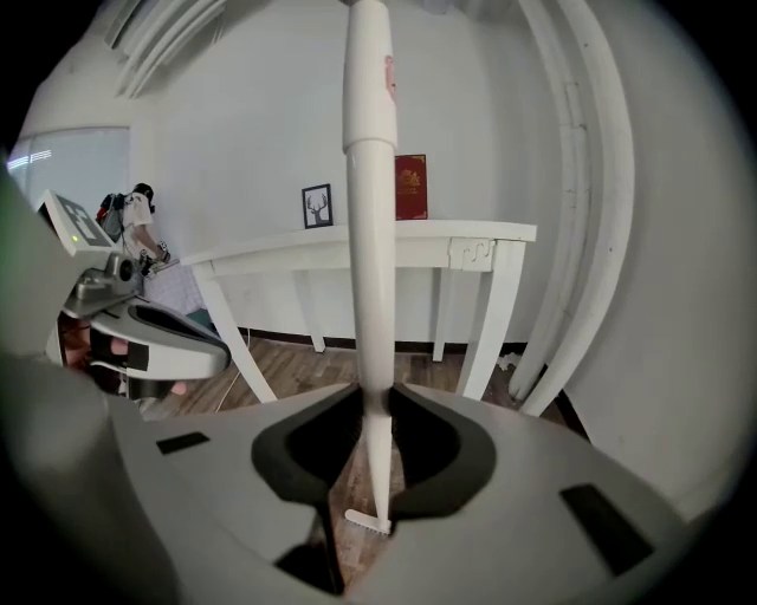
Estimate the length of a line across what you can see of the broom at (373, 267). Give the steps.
True span ≈ 2.3 cm
Opposite edges: (350, 267), (395, 267)
Apparent span = 395 - 350 = 45 px
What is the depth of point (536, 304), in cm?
78.1
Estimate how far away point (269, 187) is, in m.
0.771
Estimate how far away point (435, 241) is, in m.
0.254
